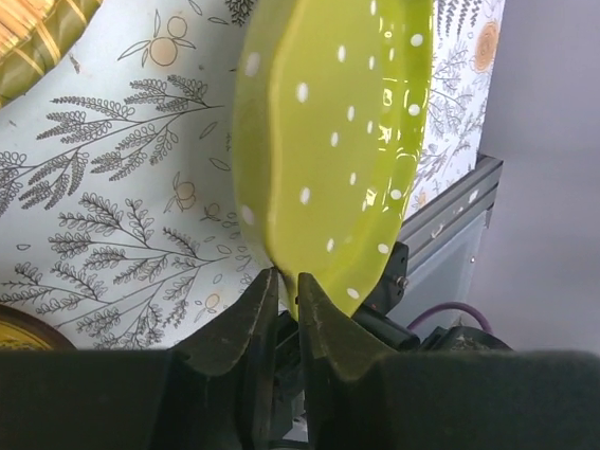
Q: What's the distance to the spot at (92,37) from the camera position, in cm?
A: Around 14.1 cm.
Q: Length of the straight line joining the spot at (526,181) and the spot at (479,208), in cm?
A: I'd say 5.6 cm.
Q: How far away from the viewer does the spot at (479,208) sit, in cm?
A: 49.1 cm.
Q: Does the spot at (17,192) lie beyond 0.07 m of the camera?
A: Yep.
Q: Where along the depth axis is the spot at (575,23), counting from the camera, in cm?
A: Its depth is about 36.8 cm.
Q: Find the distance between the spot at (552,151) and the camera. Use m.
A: About 0.433 m.
